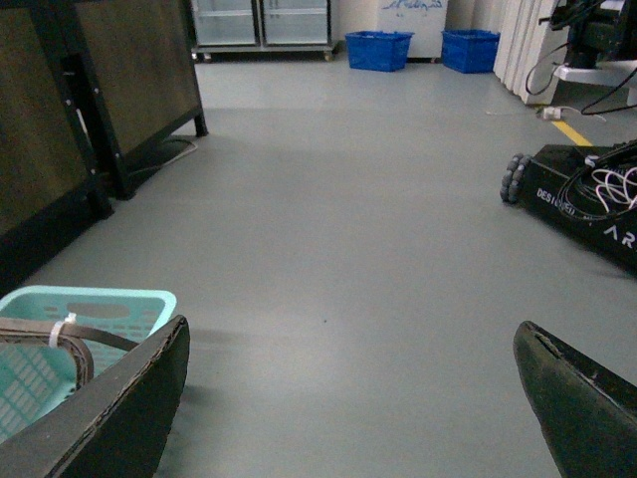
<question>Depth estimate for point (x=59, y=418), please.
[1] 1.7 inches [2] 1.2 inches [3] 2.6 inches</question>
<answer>3</answer>
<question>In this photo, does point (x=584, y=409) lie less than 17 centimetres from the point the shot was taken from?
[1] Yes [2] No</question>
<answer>1</answer>
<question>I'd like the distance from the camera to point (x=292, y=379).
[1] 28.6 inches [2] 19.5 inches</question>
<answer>1</answer>
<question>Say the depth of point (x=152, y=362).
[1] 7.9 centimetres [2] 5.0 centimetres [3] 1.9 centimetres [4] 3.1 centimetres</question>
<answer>1</answer>
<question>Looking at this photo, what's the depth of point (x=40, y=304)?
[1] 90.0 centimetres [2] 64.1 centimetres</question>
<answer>2</answer>
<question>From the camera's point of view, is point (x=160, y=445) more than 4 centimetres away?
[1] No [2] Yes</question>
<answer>2</answer>
